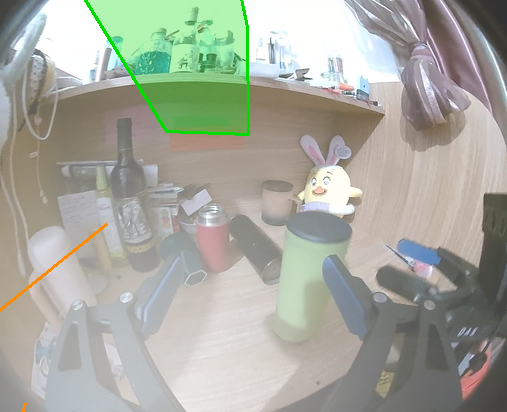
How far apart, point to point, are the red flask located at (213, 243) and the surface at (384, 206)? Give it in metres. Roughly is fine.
0.46 meters

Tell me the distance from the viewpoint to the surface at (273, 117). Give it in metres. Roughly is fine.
0.53 meters

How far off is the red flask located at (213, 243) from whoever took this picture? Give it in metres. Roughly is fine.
0.34 meters

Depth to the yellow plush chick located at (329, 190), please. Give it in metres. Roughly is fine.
0.52 meters

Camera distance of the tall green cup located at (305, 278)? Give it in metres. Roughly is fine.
0.17 meters

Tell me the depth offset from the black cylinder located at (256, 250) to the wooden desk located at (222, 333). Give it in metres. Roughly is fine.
-0.12 meters

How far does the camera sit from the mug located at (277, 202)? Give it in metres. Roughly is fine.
0.53 meters

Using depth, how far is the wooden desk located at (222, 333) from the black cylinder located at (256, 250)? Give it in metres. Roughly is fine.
0.16 meters

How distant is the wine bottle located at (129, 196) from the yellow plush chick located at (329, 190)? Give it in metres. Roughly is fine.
0.49 meters

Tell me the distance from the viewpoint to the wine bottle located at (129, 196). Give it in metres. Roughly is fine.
0.28 meters

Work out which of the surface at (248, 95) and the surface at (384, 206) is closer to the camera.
The surface at (248, 95)

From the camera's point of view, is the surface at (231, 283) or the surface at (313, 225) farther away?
The surface at (231, 283)

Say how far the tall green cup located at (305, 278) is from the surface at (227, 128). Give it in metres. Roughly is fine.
0.44 meters

